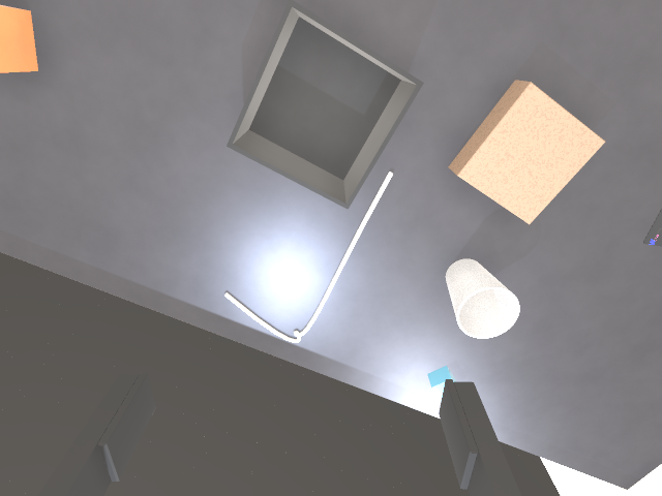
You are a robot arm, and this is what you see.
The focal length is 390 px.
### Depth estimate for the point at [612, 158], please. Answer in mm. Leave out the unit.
474

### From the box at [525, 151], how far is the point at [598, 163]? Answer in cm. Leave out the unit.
12.0

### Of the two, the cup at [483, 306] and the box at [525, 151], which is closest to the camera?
box

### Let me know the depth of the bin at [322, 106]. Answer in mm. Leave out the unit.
444

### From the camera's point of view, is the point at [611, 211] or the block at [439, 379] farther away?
block at [439, 379]

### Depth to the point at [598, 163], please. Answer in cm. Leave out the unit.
47.7

